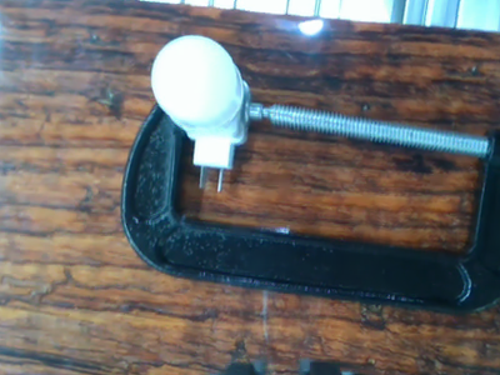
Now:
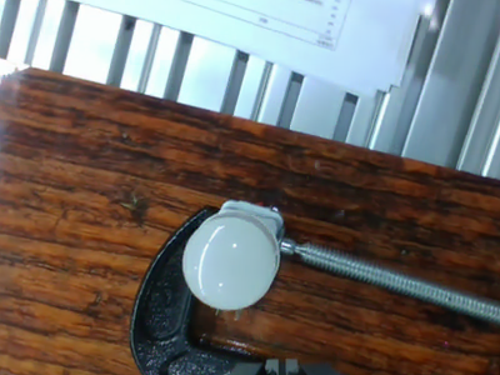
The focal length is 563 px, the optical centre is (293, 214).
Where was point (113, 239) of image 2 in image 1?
[95, 135]
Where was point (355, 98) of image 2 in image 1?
out of view
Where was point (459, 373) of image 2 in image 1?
[434, 214]
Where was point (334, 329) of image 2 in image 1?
[312, 190]
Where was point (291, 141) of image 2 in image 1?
[247, 20]
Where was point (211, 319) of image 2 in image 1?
[197, 198]
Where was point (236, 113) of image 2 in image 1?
[193, 2]
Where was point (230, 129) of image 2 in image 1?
[190, 17]
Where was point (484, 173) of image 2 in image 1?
[427, 24]
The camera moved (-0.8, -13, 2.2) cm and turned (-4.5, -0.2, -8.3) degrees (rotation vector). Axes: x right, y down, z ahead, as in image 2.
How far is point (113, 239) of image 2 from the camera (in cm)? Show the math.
Match in image 1: (95, 135)
Lens distortion: small
With the camera's turn undone = (95, 135) rotated by (4.5, 0.2, 8.3) degrees = (111, 61)
Parallax in y = 61 - 239 = -178 px
Pixels from centre = 61 - 214 = -153 px
Depth = (focal length * move down - pixels from centre * move ahead) / parallax = (563 * (-13) - (-153) * 2.2) / (-178) = (-7319 - (-336.6)) / (-178) = -6982.4 / (-178) = 39.2 cm
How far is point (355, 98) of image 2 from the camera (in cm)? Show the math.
Match in image 1: out of view, so can't triangulate
Depth by eye: about 38.4 cm
